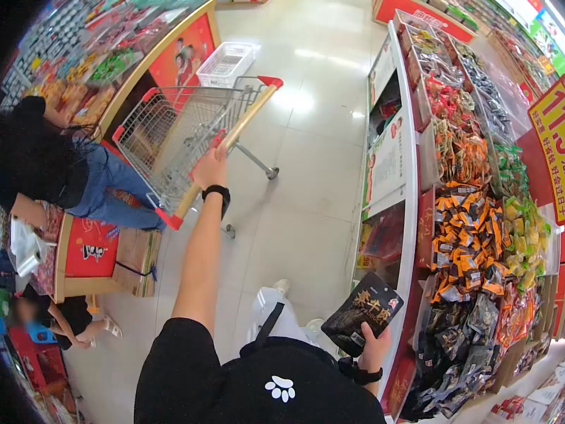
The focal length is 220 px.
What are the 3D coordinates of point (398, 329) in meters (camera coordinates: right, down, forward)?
(0.392, 0.409, 0.594)

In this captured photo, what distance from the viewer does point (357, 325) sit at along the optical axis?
0.396 metres

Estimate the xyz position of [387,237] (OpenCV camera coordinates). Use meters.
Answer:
(0.645, 0.156, 1.230)

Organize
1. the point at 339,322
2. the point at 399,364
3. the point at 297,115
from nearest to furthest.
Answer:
the point at 339,322 → the point at 399,364 → the point at 297,115

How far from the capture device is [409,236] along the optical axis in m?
0.678

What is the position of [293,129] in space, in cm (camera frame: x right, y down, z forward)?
(7.4, -59.5, 148.5)

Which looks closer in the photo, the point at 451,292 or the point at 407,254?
the point at 451,292

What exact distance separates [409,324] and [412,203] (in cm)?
44.3

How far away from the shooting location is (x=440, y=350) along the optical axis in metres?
0.417

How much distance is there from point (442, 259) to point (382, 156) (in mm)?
750

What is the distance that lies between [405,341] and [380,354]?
1.271ft

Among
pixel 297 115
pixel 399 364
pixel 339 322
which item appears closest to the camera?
pixel 339 322

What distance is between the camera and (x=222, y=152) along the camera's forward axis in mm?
510

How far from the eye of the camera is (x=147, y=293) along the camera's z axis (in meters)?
1.120

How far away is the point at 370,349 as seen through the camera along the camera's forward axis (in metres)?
0.342

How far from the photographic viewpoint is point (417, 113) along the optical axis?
73.8 cm

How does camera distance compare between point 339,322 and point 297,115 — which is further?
point 297,115

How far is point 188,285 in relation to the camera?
28.9 cm

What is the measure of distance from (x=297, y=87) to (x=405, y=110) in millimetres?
974

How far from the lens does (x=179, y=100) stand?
52.46 inches

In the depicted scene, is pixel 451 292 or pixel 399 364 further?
pixel 399 364

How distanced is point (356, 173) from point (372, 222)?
38.6 cm

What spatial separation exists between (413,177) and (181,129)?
143.3 centimetres
